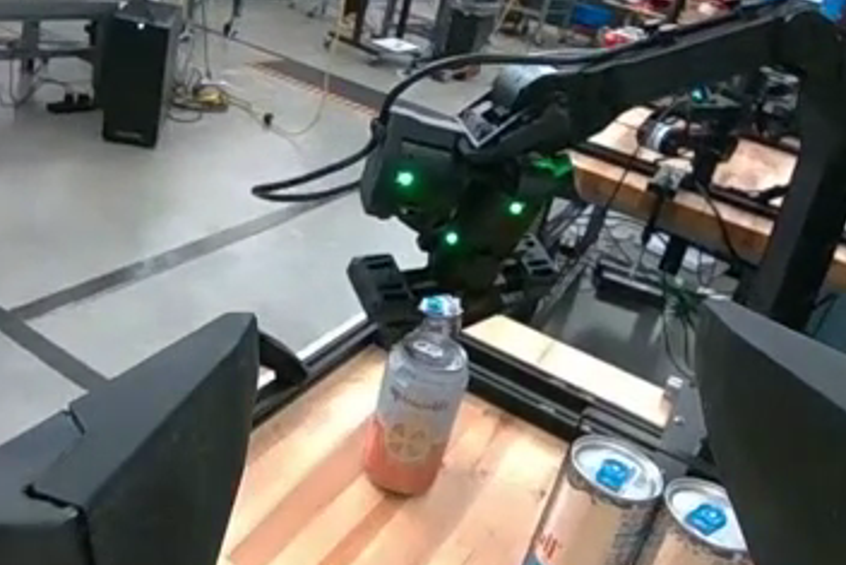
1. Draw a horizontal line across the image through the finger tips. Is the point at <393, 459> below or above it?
below
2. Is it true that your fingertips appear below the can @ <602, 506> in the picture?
no
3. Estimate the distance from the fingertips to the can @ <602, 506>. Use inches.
13.9
